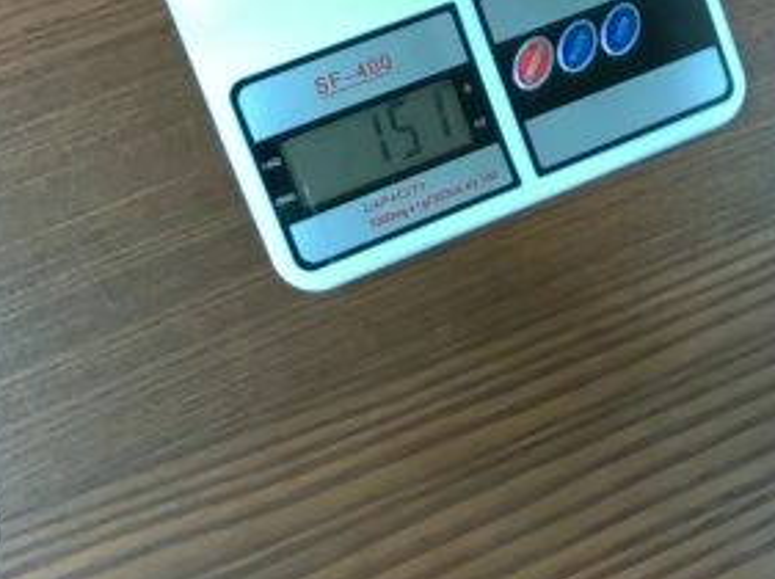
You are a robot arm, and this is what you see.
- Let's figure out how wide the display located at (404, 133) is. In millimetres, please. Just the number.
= 20
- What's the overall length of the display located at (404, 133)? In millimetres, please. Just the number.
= 51
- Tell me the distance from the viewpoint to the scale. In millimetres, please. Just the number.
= 253
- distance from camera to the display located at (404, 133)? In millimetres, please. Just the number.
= 252
